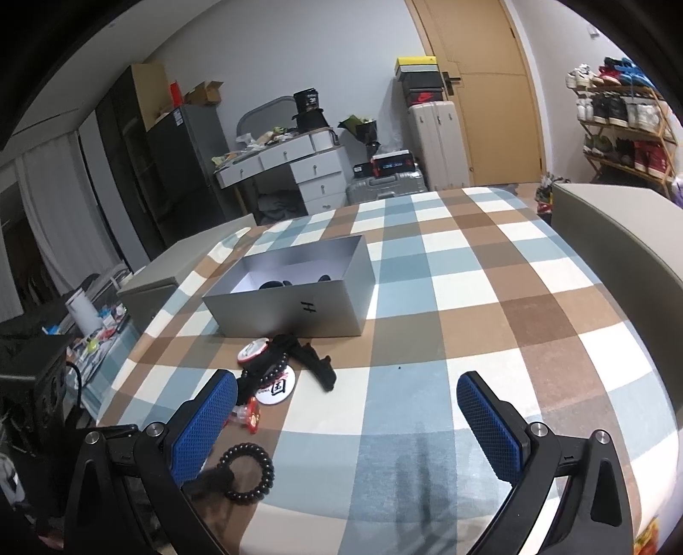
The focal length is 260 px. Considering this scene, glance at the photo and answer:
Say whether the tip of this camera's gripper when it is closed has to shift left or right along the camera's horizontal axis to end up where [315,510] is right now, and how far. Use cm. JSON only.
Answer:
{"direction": "left", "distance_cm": 2.2}

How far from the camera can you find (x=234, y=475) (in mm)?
152

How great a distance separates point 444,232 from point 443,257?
8.1 centimetres

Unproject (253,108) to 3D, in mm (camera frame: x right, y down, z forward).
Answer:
(-818, -1622, 1745)

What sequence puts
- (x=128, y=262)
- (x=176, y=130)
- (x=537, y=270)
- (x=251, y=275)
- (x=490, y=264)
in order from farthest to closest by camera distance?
(x=128, y=262) → (x=176, y=130) → (x=251, y=275) → (x=490, y=264) → (x=537, y=270)

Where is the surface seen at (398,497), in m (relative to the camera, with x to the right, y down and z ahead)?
(0.030, 0.119, 0.121)

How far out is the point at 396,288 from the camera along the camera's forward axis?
29.9 centimetres

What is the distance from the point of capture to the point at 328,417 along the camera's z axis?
0.604 ft

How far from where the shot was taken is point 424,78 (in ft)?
3.969

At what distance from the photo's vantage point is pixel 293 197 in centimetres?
200.2

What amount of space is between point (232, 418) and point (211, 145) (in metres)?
2.314

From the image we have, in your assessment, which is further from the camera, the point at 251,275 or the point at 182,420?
the point at 251,275

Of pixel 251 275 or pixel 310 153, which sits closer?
pixel 251 275

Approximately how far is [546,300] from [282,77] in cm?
238.0

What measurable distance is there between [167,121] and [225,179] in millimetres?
789

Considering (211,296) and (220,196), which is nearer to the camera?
(211,296)

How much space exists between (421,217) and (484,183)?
1965 mm

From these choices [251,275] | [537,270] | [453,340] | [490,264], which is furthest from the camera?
[251,275]

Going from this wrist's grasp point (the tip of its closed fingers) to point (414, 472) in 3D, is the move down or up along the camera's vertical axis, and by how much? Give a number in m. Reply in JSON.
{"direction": "down", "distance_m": 0.072}

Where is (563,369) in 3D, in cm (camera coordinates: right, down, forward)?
(16.6, 5.6, 14.7)

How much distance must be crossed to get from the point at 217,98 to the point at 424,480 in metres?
2.730

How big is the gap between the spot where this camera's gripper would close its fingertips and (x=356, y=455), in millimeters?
74

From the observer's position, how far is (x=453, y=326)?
225 mm

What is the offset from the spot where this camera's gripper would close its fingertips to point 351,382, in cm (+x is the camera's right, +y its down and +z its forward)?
(0.2, 3.4, 7.8)

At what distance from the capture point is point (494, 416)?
0.073 metres

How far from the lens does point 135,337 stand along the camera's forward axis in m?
0.712

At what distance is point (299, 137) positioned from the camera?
4.895 ft
